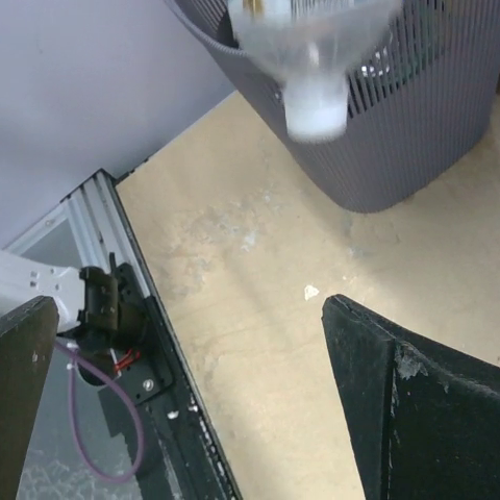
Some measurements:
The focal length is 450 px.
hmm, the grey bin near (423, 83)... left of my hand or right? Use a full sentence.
The side of the gripper that the grey bin near (423, 83) is on is the right.
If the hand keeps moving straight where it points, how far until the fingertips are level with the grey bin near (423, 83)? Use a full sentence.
Along the tool axis, the grey bin near (423, 83) sits beyond the tool tip by 23.9 centimetres.
